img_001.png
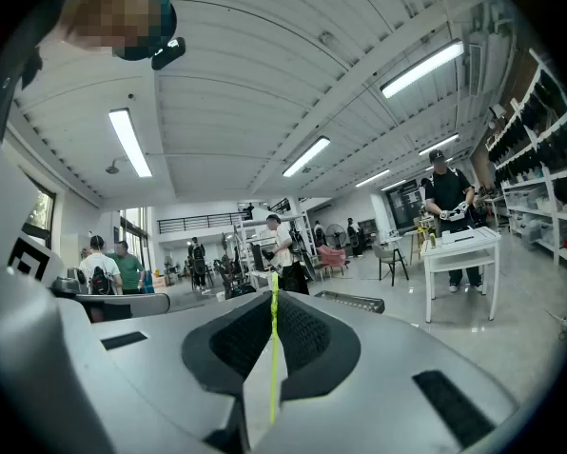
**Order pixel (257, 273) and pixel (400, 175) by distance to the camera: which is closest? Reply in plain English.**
In the comparison between pixel (257, 273) and pixel (400, 175), the closer to the camera is pixel (257, 273).

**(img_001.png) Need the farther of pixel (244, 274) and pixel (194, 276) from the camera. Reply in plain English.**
Looking at pixel (244, 274) and pixel (194, 276), the one further back is pixel (194, 276).

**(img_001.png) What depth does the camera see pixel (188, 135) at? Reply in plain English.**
Seen from the camera, pixel (188, 135) lies at a depth of 1.6 meters.

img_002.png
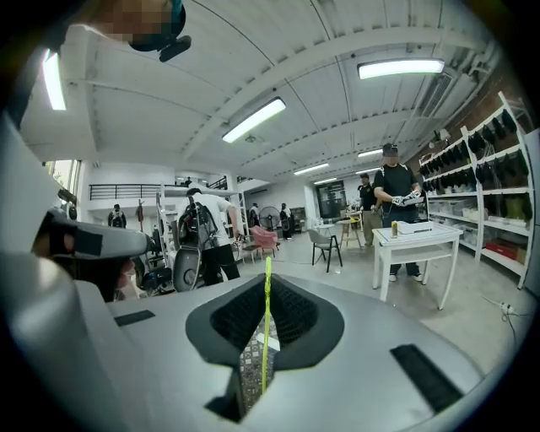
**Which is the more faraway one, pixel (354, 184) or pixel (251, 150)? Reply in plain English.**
Of pixel (354, 184) and pixel (251, 150), the more remote from the camera is pixel (354, 184).

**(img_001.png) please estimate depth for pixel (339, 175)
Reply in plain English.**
The estimated depth of pixel (339, 175) from the camera is 4.2 meters.

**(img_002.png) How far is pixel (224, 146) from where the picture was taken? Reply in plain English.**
The z-distance from the camera to pixel (224, 146) is 2.7 meters.

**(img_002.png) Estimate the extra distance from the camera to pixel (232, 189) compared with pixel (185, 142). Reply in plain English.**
Behind pixel (185, 142), at a greater camera distance, sits pixel (232, 189), by 1.5 meters.

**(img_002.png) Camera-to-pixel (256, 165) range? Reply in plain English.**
In camera coordinates, pixel (256, 165) has a depth of 4.1 meters.

